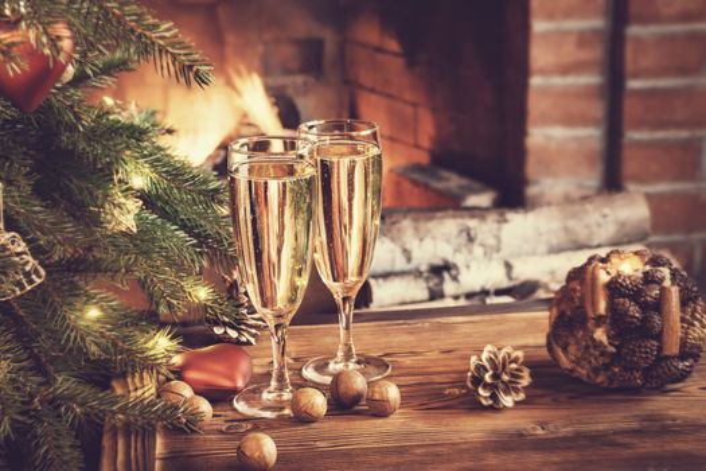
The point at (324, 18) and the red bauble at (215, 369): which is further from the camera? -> point at (324, 18)
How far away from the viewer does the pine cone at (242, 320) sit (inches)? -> 49.6
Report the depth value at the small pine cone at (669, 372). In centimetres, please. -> 115.4
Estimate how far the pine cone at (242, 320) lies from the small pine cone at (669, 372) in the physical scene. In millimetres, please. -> 326
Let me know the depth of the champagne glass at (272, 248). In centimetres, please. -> 108.6
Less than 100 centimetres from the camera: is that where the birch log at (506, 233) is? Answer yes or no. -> No.
